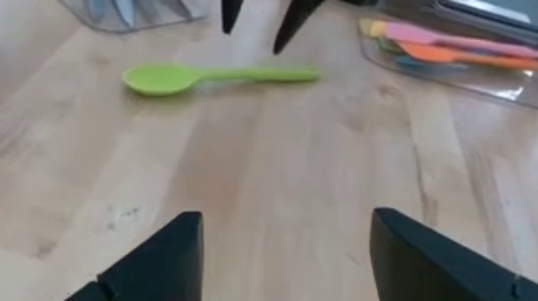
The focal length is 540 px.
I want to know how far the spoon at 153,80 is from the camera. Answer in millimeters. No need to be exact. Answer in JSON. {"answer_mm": 453}
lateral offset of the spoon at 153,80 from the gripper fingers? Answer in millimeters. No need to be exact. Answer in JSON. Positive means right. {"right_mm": -79}
